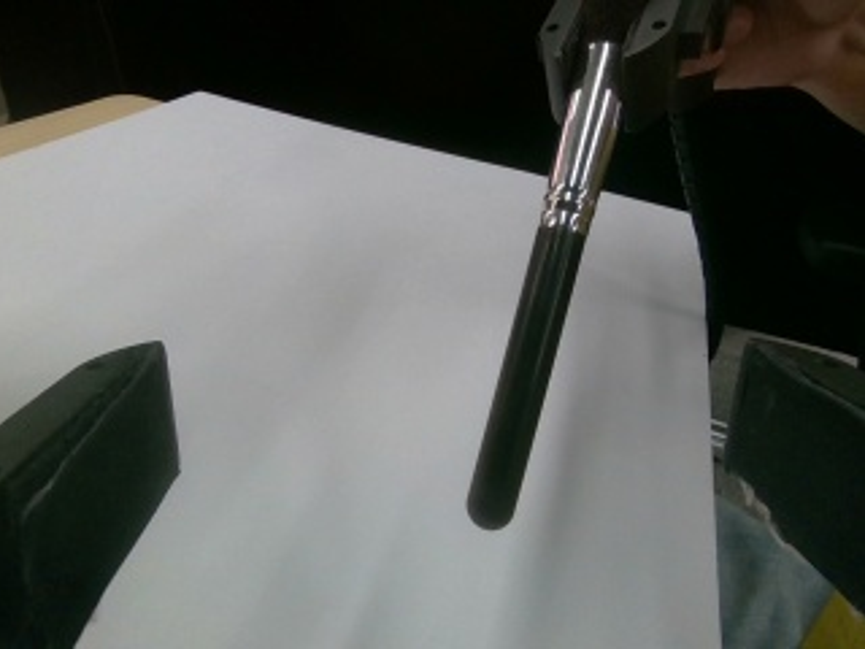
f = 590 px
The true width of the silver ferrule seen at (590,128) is 0.011 m.
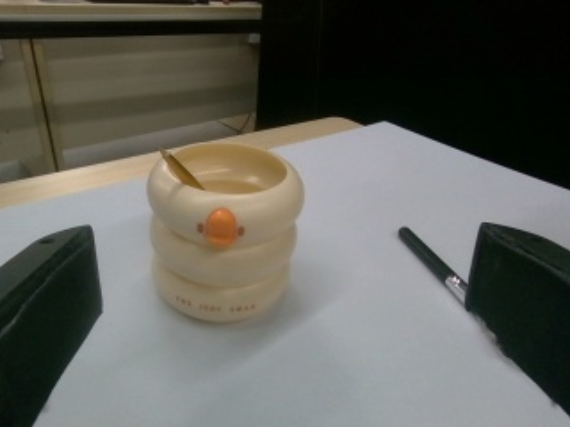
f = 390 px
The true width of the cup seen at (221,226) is 0.094 m.
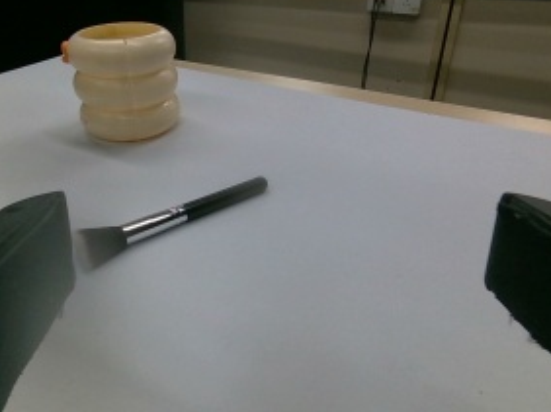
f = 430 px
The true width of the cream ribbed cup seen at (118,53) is 0.098 m.
